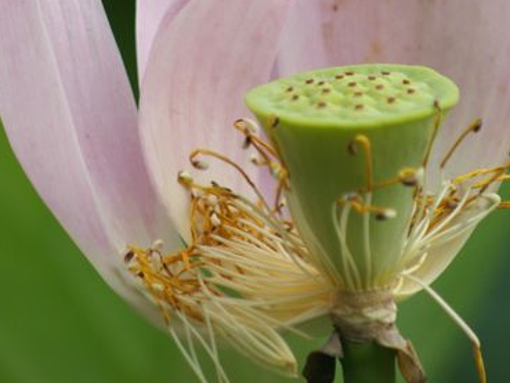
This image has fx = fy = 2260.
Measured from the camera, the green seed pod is fifteen inches away.
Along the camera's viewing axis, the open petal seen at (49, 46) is fifteen inches out.
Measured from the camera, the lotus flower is sixteen inches away.
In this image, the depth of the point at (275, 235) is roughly sixteen inches.
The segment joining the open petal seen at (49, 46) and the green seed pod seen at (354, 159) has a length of two inches.
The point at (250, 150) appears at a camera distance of sixteen inches.
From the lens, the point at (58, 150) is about fifteen inches away.
